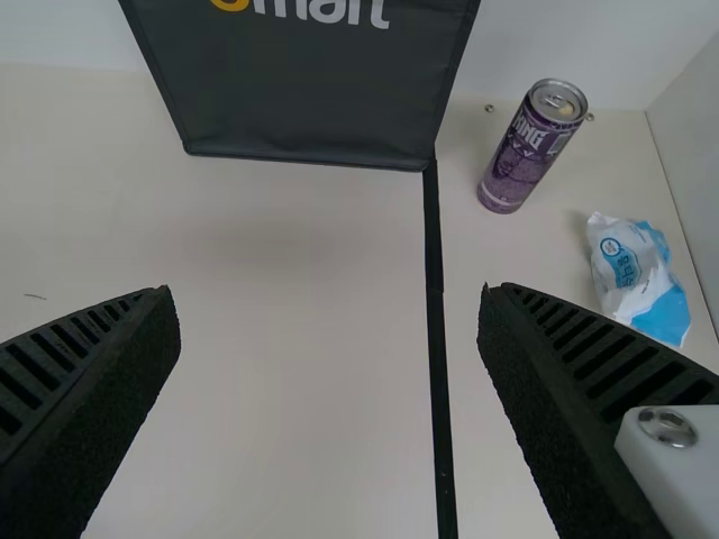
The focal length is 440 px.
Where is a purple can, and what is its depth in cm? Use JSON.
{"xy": [551, 115], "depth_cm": 39.4}
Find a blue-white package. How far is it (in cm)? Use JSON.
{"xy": [640, 292], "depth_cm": 43.0}
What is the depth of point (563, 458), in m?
0.071
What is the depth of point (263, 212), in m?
0.502
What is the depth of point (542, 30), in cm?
51.6
